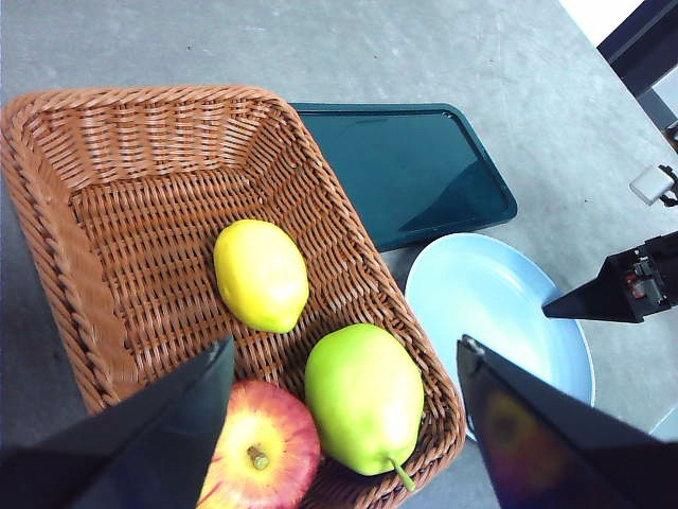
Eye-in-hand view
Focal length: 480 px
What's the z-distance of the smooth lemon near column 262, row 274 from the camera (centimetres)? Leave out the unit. 29.0
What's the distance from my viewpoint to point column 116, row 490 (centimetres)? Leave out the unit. 6.5
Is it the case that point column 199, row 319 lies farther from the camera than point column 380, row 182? no
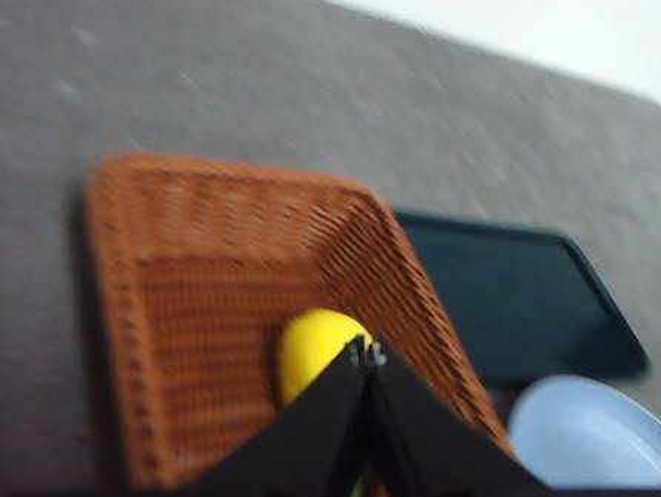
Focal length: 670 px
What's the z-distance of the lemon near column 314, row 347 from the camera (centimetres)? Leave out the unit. 34.8
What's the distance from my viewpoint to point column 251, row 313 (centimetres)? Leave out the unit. 40.8
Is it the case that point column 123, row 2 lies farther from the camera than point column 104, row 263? yes
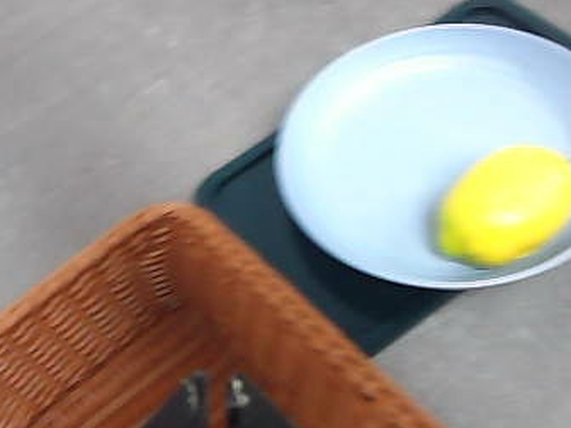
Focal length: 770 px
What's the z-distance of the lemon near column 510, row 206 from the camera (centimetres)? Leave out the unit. 42.0
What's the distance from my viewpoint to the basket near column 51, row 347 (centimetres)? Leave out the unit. 42.4
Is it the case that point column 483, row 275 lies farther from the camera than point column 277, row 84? no
